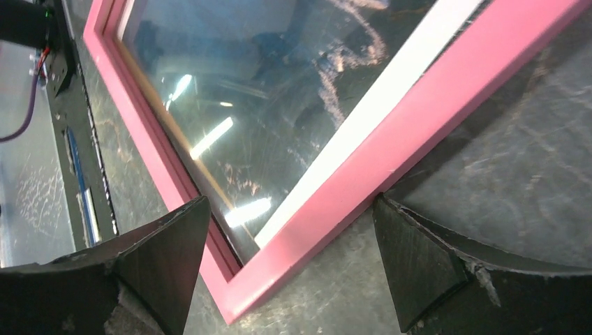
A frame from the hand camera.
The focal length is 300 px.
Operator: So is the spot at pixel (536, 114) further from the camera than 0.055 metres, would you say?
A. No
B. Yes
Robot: B
